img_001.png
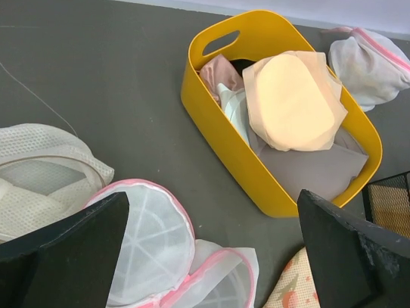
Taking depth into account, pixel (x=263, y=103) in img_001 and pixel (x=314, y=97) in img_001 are 8.9 cm apart.
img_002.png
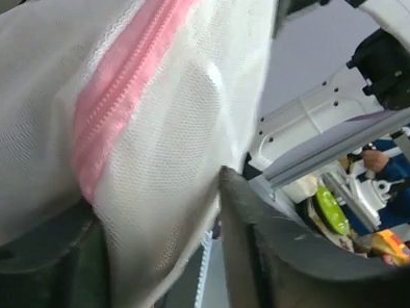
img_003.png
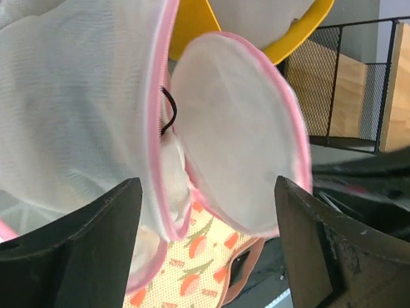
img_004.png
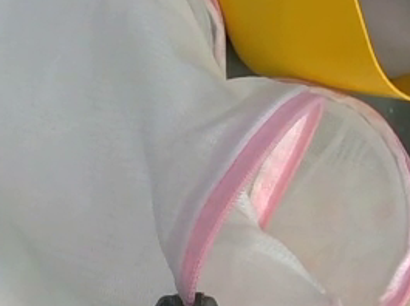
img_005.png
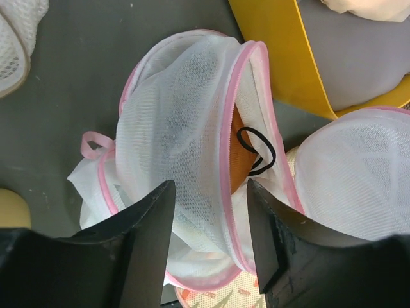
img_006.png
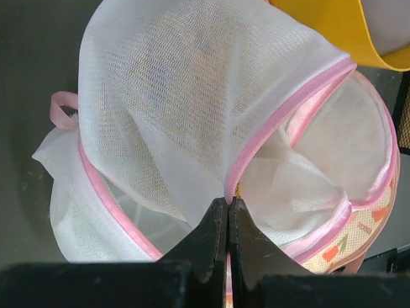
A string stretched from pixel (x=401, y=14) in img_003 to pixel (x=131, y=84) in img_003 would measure 78.5 cm.
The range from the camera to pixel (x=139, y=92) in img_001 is 49.4 cm.
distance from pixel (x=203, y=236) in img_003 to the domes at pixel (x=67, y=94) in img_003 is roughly 26.9 cm
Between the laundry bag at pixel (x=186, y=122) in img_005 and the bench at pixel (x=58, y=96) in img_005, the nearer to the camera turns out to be the laundry bag.
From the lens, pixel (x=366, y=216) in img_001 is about 53.8 cm away.
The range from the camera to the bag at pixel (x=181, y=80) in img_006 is 16.2 cm.
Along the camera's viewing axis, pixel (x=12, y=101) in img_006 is 24.2 cm out.
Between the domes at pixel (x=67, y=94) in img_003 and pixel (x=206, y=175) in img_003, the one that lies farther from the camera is pixel (x=206, y=175) in img_003.
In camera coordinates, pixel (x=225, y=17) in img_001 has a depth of 61.0 cm.
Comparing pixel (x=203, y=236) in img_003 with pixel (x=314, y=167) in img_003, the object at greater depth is pixel (x=203, y=236) in img_003.
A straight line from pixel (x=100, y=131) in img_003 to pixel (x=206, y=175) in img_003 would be 9.9 cm long.
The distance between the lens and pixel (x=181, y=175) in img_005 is 16.2 cm.
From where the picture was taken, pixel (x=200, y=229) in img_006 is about 10.4 cm away.
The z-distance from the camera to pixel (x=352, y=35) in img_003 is 63.3 cm.
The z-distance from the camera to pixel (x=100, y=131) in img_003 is 17.1 cm.
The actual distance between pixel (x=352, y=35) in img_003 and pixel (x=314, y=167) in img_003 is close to 52.3 cm.
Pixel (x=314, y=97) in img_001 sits 43.7 cm from the camera.
